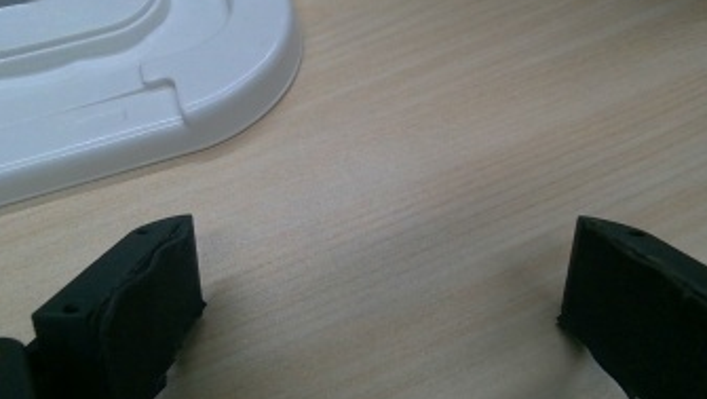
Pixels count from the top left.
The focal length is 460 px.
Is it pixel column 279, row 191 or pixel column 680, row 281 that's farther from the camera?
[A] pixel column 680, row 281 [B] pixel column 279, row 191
B
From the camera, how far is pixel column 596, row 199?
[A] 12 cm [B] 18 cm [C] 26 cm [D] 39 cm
A
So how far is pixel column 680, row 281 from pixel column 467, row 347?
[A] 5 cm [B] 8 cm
A
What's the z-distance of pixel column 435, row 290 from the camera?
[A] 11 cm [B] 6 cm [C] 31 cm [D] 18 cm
A
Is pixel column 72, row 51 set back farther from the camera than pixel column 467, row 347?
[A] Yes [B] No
A
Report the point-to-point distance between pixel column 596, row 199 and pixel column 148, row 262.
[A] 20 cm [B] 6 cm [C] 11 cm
C
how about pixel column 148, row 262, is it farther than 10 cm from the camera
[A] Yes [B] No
B
